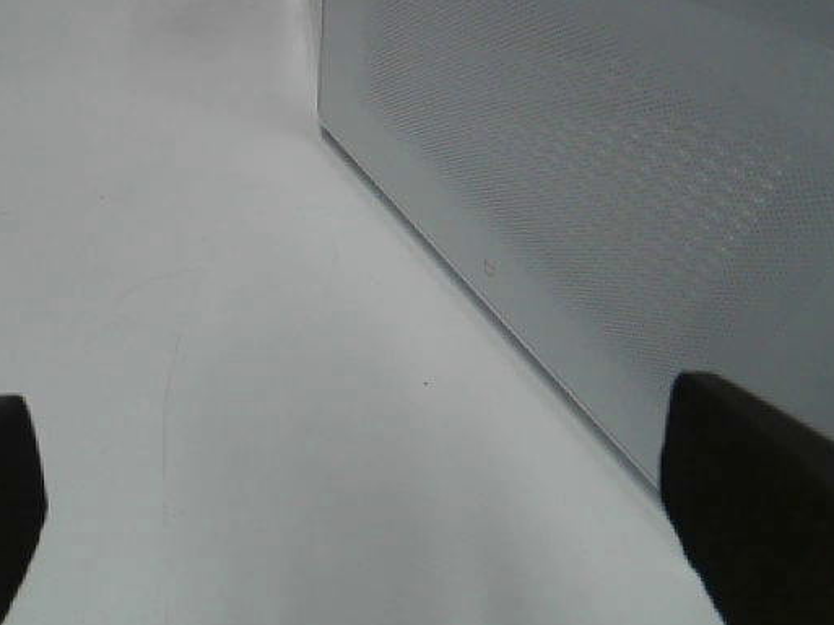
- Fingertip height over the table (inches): 9.4
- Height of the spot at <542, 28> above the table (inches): 6.8
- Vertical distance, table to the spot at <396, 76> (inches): 3.6
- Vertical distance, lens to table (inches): 13.8
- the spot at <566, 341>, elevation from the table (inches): 1.3
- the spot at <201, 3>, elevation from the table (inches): 0.0
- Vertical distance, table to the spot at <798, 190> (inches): 7.2
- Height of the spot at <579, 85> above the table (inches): 6.4
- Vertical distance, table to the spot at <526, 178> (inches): 4.0
